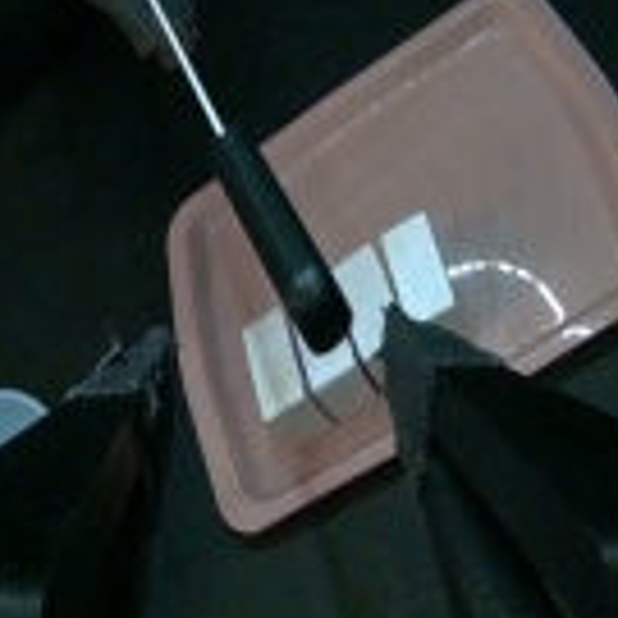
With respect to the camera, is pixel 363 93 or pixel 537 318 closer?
pixel 537 318

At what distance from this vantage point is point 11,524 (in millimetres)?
79

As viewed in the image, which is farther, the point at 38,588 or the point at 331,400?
the point at 331,400

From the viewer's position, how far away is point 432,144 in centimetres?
38.0

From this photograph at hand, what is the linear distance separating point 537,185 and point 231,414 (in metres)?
0.171

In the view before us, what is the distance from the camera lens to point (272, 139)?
1.339ft

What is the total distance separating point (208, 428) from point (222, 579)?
2.17 inches

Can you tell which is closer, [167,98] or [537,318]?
[537,318]

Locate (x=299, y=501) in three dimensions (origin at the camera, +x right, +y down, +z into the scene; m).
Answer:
(-0.005, 0.066, 0.335)

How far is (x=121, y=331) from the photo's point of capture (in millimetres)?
416

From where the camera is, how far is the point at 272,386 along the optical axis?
332 mm

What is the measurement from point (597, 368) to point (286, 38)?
23.7 cm

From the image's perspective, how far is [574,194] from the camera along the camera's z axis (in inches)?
13.49

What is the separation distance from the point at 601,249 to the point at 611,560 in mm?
276

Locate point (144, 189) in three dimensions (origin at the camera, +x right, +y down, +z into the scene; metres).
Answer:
(-0.105, -0.057, 0.447)

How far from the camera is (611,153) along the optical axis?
1.114 feet

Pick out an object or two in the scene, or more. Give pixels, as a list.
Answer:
- flat pink cutting board (446, 231)

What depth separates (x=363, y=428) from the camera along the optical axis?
339 mm
